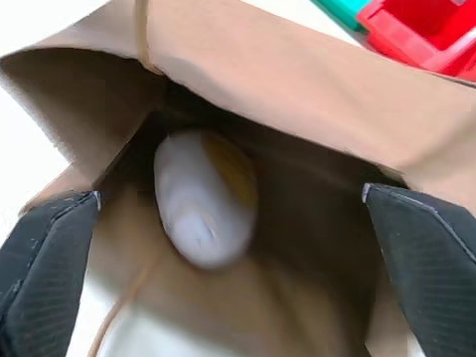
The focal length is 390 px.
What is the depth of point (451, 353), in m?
0.069
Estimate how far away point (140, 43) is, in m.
0.135
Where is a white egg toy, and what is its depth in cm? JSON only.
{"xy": [203, 191], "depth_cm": 20.1}
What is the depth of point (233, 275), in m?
0.209
